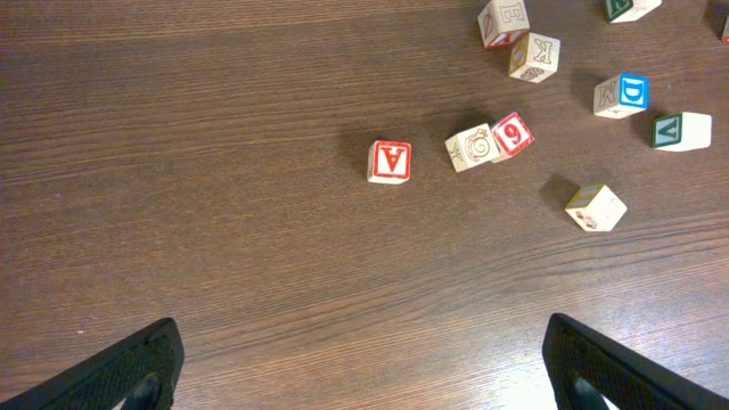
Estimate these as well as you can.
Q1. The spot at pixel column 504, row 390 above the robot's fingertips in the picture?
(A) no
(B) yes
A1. (A) no

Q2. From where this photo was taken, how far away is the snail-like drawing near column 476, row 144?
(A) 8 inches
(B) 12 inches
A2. (B) 12 inches

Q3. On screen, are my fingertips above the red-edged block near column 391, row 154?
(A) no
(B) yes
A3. (A) no

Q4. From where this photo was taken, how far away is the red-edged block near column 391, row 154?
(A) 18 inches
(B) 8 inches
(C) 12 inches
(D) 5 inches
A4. (C) 12 inches

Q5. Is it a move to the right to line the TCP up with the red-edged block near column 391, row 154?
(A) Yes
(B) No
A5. (A) Yes

